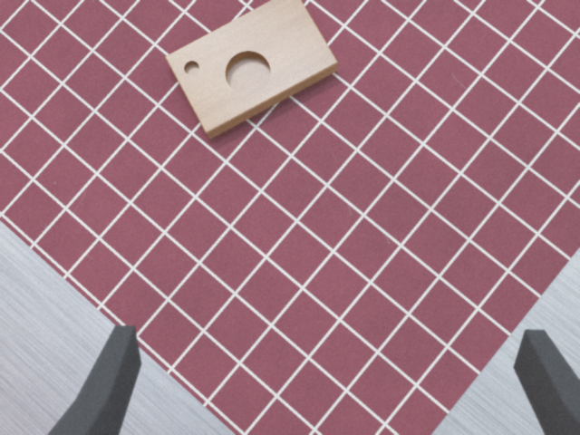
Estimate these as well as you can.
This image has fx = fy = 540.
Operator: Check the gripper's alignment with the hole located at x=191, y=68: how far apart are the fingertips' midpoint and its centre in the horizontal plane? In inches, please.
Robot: 5.3 inches
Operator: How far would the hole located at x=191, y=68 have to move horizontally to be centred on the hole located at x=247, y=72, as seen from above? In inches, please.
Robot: 1.1 inches
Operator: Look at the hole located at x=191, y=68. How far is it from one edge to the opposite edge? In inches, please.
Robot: 0.3 inches
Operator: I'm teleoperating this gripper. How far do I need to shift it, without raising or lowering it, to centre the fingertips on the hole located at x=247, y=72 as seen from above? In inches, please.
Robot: 4.8 inches
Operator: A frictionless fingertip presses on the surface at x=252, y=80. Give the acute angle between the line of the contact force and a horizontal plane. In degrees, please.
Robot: 90 degrees
